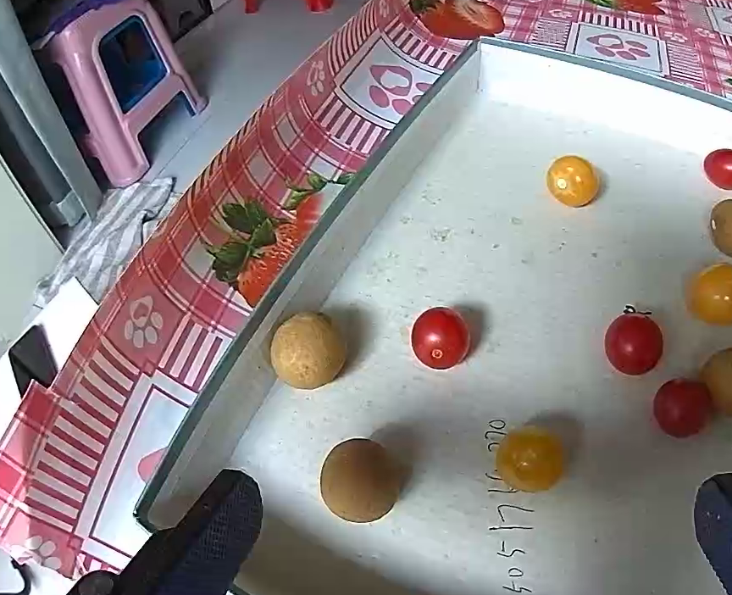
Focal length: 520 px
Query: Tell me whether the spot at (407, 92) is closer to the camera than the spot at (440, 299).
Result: no
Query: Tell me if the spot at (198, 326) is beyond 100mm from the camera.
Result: yes
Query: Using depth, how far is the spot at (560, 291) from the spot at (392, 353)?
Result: 71mm
